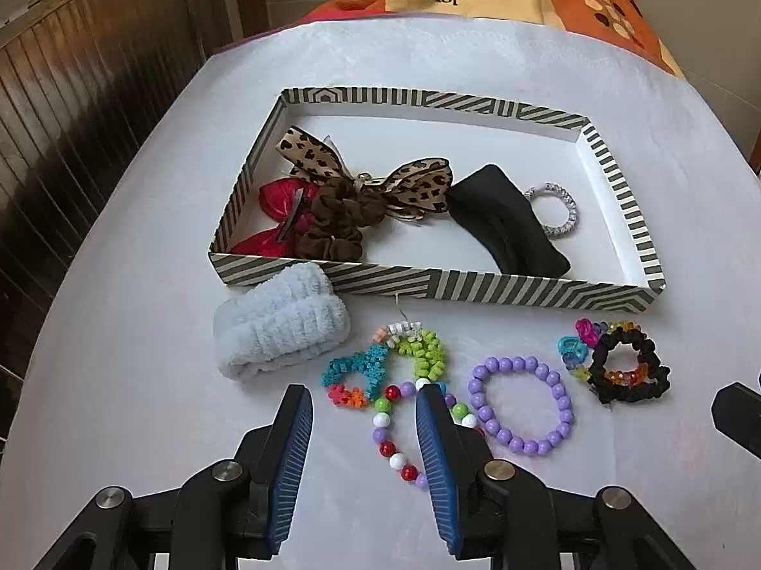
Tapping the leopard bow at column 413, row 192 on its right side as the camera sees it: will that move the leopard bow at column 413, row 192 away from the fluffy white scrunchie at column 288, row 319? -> No
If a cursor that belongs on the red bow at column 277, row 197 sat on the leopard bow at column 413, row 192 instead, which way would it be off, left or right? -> Right
